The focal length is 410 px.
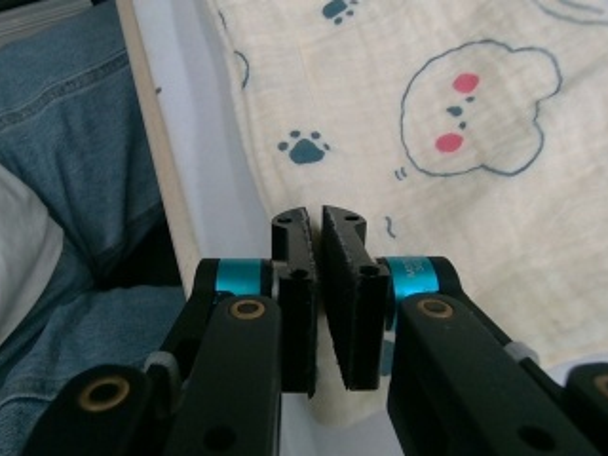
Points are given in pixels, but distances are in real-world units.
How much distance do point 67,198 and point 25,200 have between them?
3.1cm

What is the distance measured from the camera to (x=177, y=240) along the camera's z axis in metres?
0.14

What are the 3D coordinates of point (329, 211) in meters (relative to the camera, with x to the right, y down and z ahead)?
(0.006, -0.004, 0.107)

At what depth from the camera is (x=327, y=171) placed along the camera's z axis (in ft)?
0.49

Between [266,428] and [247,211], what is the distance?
0.10 m

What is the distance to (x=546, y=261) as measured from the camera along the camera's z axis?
0.13 m

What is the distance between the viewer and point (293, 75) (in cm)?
16.5

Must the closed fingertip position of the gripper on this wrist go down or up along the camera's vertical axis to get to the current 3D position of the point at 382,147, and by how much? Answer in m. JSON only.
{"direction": "up", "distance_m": 0.035}

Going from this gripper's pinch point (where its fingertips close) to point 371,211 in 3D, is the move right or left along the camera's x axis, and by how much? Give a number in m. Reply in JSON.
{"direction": "right", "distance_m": 0.022}

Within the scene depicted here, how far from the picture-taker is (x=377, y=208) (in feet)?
0.47

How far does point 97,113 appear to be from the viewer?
29.1 centimetres

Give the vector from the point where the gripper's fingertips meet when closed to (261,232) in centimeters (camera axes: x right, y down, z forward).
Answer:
(-1.5, -0.5, 3.0)

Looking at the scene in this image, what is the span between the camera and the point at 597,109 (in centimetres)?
15.2

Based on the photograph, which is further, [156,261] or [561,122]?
[156,261]

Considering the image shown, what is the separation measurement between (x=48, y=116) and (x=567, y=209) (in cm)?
31.0

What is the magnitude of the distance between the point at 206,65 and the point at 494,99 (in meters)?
0.12

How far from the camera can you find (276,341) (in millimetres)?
62

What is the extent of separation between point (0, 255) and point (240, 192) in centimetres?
17.0

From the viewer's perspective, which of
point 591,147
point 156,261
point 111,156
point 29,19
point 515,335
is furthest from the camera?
point 29,19

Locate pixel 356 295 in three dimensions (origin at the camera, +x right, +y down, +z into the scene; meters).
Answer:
(0.010, 0.013, 0.078)

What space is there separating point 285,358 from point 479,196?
0.309ft

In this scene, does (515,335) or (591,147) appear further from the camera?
(591,147)

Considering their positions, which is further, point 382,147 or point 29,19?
point 29,19

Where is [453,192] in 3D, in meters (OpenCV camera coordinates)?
(0.050, -0.012, 0.142)

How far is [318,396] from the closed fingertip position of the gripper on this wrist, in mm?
42

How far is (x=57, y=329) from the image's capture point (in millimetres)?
228

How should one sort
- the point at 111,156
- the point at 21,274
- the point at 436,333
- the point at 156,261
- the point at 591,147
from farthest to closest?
1. the point at 156,261
2. the point at 111,156
3. the point at 21,274
4. the point at 591,147
5. the point at 436,333
